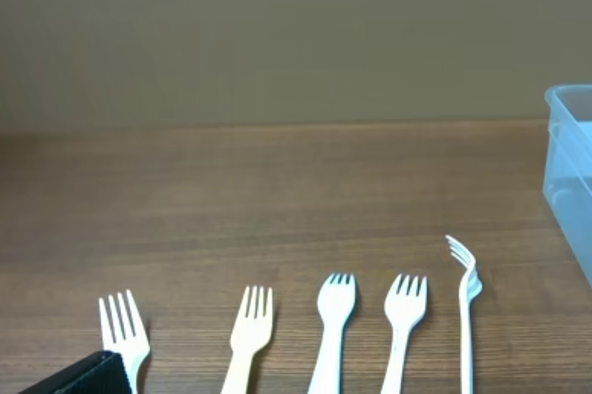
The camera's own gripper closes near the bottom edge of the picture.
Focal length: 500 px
Query: Along the direction of approach, how far does the white fork @ column 129, row 341 lie ahead of the tips? A rough figure will do.
Result: 18 cm.
Query: Relative to where the hand is now, is the white fork @ column 129, row 341 left or right?
Result: Left.
